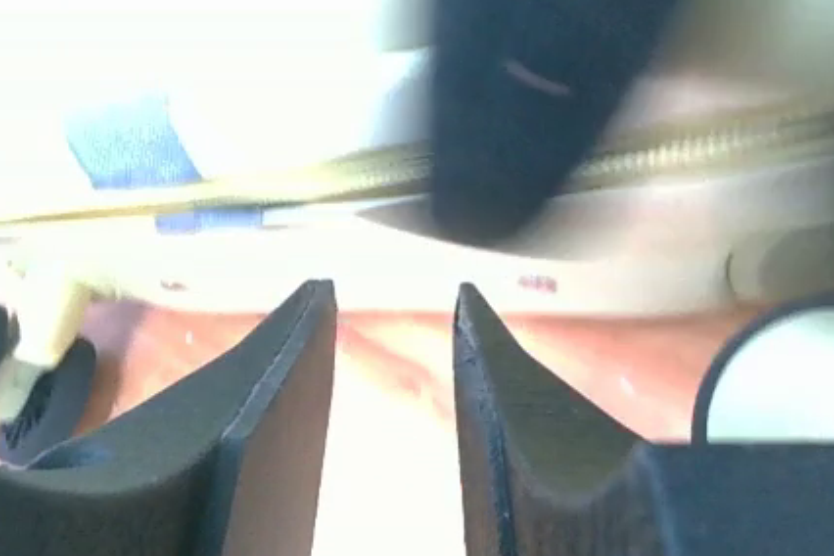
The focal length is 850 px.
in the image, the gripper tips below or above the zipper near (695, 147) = below
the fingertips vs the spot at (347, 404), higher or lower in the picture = higher
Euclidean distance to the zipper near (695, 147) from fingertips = 59 mm
